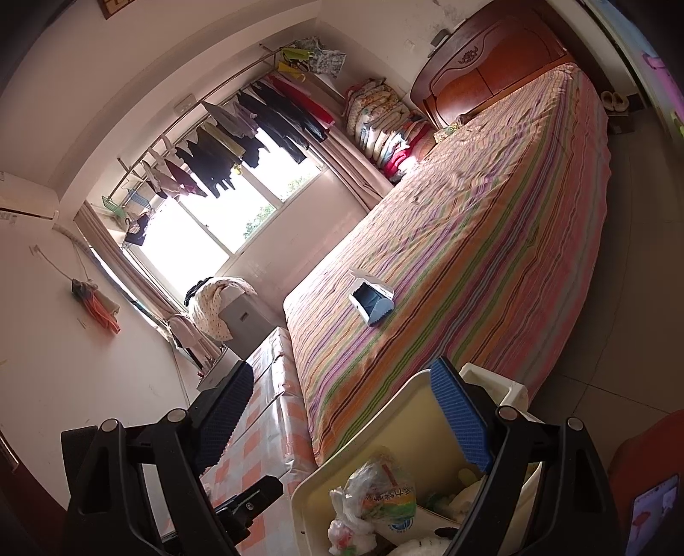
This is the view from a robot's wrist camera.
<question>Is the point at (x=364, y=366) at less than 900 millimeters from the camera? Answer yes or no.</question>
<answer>Yes.</answer>
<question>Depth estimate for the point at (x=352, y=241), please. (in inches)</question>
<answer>About 49.1 inches.</answer>
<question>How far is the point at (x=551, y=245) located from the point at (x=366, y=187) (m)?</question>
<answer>About 2.566 meters.</answer>
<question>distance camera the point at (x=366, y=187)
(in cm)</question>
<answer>About 274.0 centimeters.</answer>
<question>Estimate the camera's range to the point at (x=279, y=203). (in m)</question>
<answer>About 2.806 meters.</answer>
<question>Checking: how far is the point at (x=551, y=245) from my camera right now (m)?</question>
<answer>About 0.401 meters.</answer>
